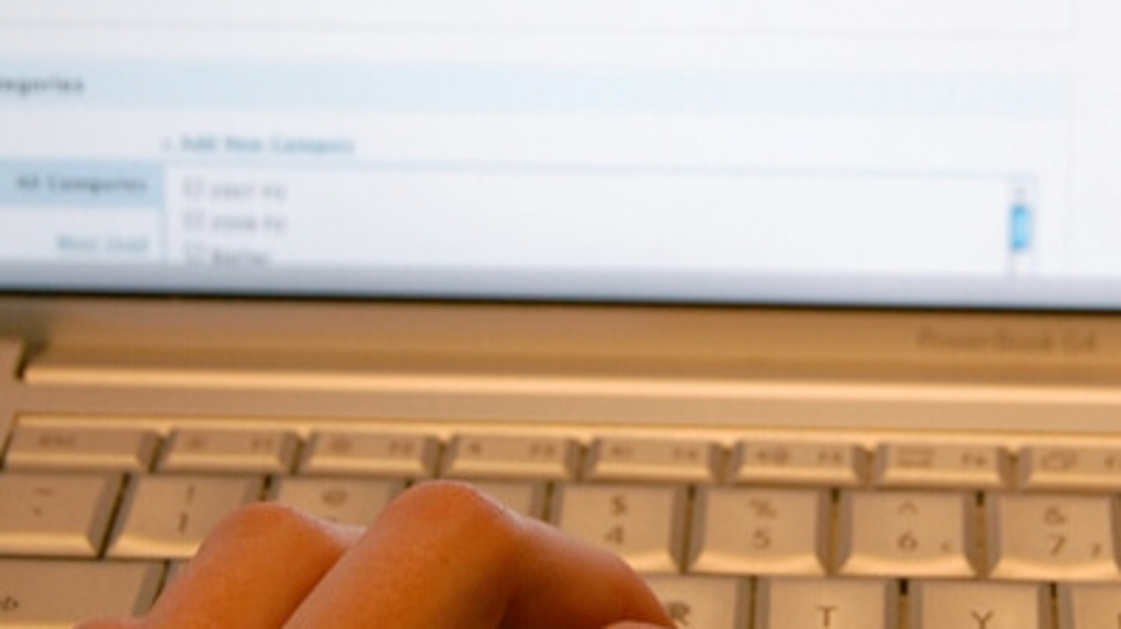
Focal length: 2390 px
(1) What is the real-world size of the function key at (83, 449) at its longest?
Solution: 1.8 cm
(2) What's the camera's distance to the function key at (83, 449)?
Solution: 30.3 cm
